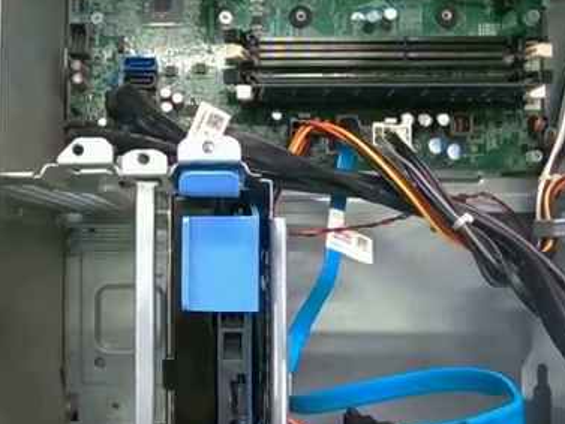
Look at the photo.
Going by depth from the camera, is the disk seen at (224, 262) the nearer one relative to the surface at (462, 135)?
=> yes
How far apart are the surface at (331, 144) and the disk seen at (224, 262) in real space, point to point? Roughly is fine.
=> approx. 6 inches
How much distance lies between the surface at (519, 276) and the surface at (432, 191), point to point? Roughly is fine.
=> approx. 2 inches
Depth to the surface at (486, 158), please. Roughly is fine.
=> approx. 13 inches
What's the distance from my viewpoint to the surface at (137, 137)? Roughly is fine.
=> approx. 10 inches
